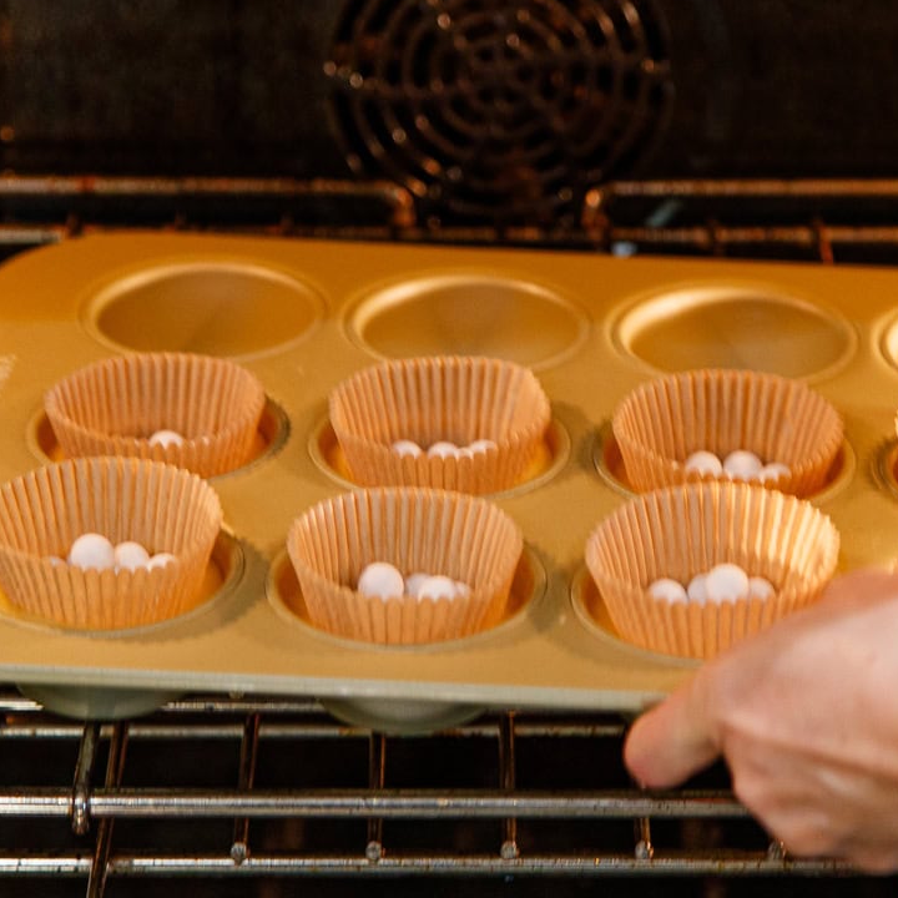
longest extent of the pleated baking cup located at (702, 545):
6.8 centimetres
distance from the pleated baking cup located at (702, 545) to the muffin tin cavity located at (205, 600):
13.7 centimetres
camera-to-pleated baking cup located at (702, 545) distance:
74.2 centimetres
